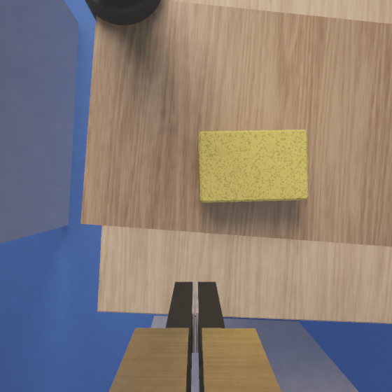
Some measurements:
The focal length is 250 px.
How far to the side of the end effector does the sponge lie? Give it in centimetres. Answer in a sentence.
The TCP must translate sideways to align with the sponge, by 5.6 cm to the right.

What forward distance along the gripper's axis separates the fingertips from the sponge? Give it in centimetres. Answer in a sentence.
The approach depth from the fingertips to the sponge is about 8.5 cm.

